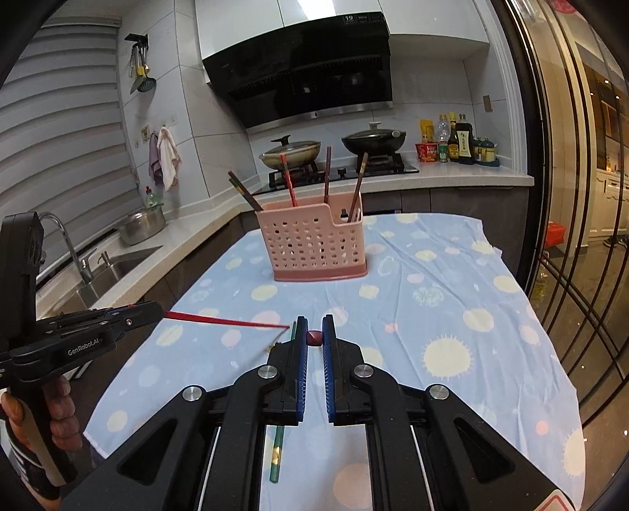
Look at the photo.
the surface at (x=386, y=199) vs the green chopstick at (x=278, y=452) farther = surface at (x=386, y=199)
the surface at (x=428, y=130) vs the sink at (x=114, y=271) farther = surface at (x=428, y=130)
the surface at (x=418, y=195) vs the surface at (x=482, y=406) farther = surface at (x=418, y=195)
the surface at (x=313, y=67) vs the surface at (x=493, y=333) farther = surface at (x=313, y=67)
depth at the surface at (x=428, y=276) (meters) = 0.398
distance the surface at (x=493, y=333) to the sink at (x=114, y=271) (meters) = 1.172
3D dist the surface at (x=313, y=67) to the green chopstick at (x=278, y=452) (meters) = 1.332
